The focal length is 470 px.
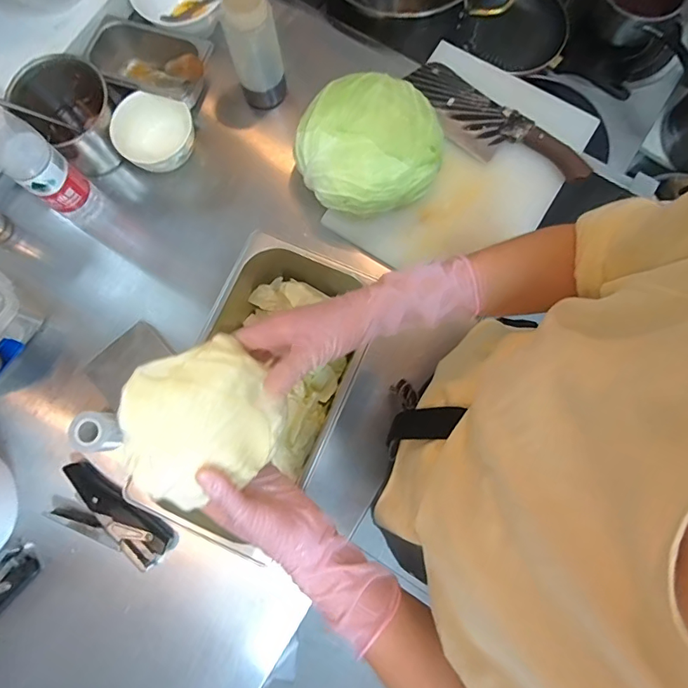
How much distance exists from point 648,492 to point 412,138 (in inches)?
20.02

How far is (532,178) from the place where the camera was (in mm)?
678

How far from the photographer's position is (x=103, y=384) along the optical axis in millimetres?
648

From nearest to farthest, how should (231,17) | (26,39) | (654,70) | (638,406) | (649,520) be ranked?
1. (649,520)
2. (638,406)
3. (231,17)
4. (26,39)
5. (654,70)

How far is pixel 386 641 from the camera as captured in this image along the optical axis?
375 mm

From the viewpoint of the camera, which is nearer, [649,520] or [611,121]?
[649,520]

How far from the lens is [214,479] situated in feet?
1.196

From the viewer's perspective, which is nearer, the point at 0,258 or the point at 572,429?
the point at 572,429

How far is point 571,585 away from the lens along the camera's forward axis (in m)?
0.232

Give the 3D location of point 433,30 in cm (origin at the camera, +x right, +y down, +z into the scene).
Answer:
(16.4, -57.7, 86.8)

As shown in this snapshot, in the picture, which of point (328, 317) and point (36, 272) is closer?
point (328, 317)

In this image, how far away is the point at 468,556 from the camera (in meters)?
0.289

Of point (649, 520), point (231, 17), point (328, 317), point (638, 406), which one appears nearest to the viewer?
point (649, 520)

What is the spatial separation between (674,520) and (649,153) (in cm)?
143.1

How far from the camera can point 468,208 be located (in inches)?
26.64

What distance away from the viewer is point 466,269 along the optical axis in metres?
0.392

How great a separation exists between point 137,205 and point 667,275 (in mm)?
796

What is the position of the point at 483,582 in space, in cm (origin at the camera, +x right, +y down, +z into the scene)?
(8.0, 13.7, 27.1)

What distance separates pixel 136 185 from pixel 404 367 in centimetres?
54.7

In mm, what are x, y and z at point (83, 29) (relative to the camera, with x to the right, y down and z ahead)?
(-392, -474, 711)

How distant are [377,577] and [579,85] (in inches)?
45.21

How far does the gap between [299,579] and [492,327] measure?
303 mm

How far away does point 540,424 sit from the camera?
293mm
